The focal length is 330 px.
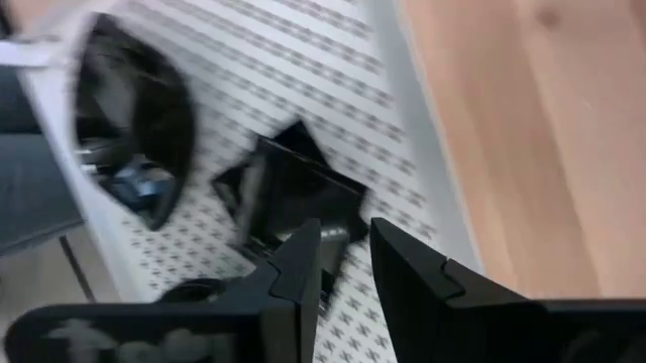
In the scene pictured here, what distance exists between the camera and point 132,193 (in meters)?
0.175

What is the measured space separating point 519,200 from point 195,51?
0.174 meters

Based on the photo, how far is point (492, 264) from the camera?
0.146 meters

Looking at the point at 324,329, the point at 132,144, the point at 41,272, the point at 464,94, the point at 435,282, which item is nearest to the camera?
the point at 435,282

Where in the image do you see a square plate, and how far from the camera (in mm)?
[298,192], 156 mm

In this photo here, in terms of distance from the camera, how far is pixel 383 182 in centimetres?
15.5

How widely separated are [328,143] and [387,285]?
3.38 inches

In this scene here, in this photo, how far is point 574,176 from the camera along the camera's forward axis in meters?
0.128

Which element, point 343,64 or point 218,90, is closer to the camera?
point 343,64

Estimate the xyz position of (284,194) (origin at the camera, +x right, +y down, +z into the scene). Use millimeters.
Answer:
(-18, 7, 159)

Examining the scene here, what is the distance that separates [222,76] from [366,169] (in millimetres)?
91

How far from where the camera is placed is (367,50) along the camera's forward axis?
0.474ft

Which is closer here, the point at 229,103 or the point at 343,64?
the point at 343,64

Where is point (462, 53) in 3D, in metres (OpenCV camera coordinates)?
(0.057, -0.051, 0.132)

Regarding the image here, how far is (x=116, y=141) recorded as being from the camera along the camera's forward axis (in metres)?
0.167

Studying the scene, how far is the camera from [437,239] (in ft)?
0.498

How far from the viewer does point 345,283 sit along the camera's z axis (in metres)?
0.176

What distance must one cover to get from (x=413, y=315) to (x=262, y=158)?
10.7 centimetres
